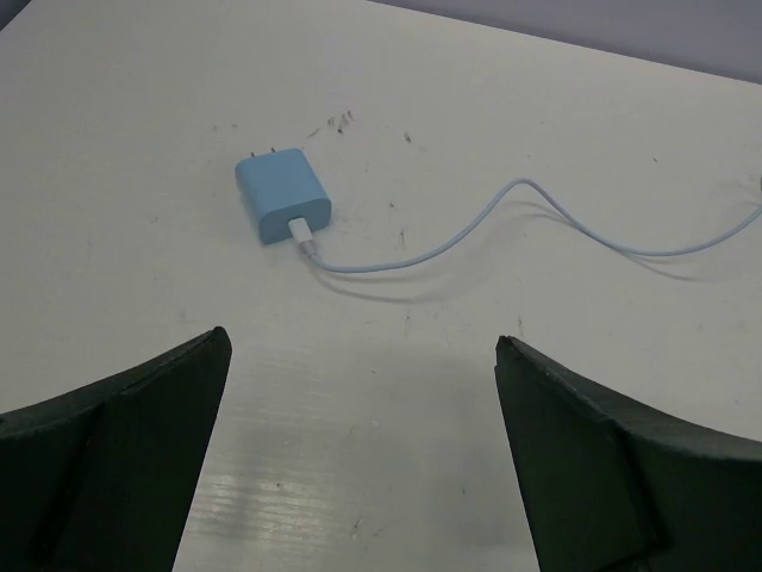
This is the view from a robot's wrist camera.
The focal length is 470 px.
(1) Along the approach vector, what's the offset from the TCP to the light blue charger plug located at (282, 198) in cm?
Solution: 11.4 centimeters
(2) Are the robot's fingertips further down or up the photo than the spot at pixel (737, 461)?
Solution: up
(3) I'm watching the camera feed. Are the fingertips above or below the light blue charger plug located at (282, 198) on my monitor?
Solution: below
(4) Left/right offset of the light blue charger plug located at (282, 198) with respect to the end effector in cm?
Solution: left: 4.7 centimeters
